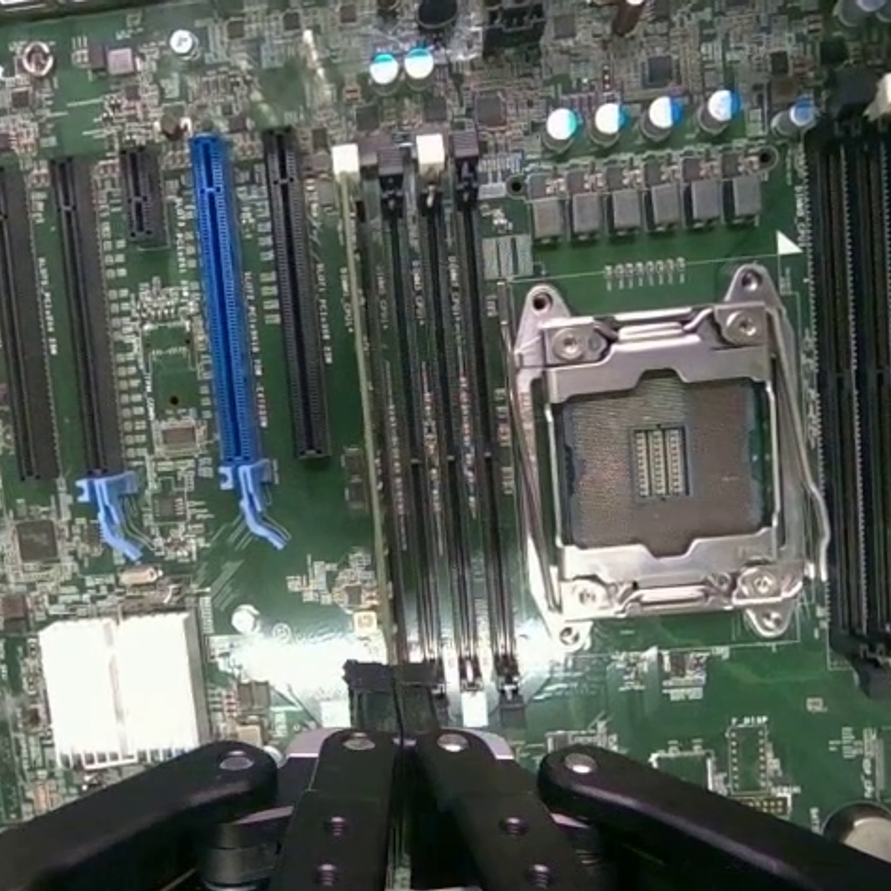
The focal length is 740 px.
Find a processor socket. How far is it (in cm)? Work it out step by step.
Position in the image: (669, 488)
Edges: (655, 310), (683, 611)
Apparent size = sqrt((683 - 655)^2 + (611 - 310)^2) = 302 px
True size: about 8.3 cm
Depth = focal length * true size / apparent size = 740 * 8.3 / 302 = 20.3 cm
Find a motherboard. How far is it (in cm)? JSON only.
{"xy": [358, 330], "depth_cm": 19.1}
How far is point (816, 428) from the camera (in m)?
0.202
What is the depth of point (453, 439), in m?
0.209
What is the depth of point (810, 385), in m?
0.201
